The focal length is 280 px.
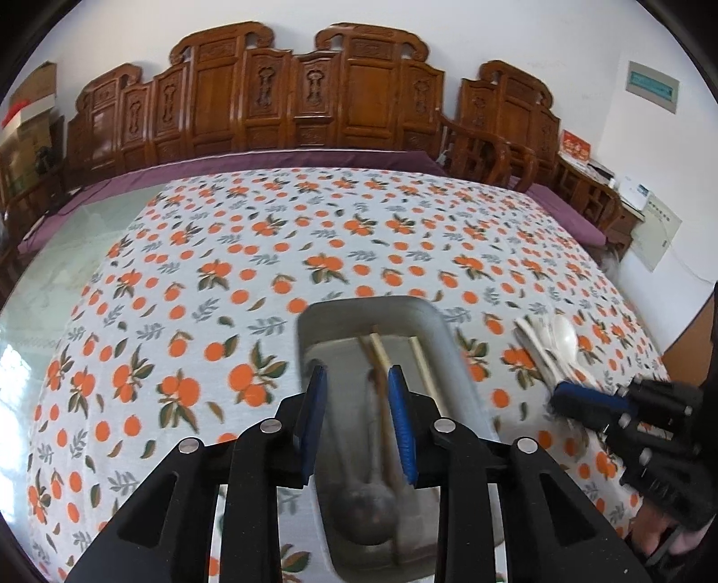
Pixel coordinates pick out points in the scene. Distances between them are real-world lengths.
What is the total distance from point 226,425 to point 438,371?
19.0 centimetres

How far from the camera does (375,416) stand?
21.3cm

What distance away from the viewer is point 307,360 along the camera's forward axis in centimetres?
24.2

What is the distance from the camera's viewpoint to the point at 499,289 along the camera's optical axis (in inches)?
13.64

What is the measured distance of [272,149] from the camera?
3.442 feet

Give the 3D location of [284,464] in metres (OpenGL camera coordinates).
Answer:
(-0.021, -0.046, -0.068)

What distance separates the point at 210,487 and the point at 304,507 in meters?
0.132

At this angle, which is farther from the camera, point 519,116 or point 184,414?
point 519,116

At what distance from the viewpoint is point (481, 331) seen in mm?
290

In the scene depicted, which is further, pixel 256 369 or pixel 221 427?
pixel 256 369

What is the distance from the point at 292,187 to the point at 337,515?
0.522 meters

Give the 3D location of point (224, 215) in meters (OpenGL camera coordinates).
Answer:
(-0.224, 0.150, -0.405)

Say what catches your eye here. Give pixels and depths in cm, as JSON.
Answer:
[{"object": "tablecloth", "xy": [269, 250], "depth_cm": 34.8}, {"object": "grey metal tray", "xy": [430, 323], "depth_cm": 24.2}, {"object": "dark wooden ladle", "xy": [363, 506], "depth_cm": 16.0}]

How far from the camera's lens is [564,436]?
0.664 feet

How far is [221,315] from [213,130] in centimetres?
116.7

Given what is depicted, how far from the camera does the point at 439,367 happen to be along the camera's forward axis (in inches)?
9.28

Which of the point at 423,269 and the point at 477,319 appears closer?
the point at 477,319

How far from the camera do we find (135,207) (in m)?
0.426
